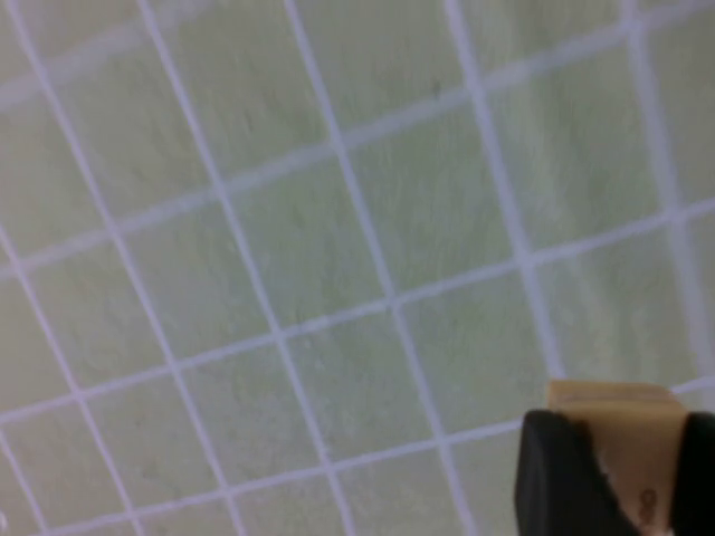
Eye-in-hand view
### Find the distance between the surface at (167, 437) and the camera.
Looks like 25.2 cm.

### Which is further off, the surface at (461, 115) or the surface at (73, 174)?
The more distant is the surface at (73, 174).

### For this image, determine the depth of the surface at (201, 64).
It's about 20.3 cm away.

